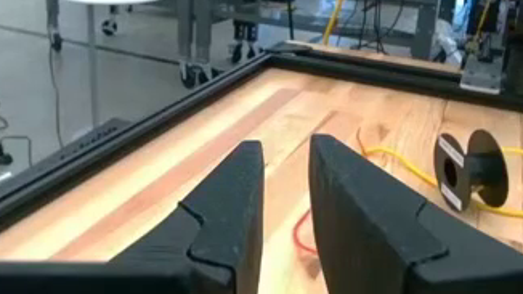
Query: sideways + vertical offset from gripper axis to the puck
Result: 18.5 cm right / 16.8 cm down
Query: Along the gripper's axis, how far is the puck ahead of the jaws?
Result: approximately 28.9 cm
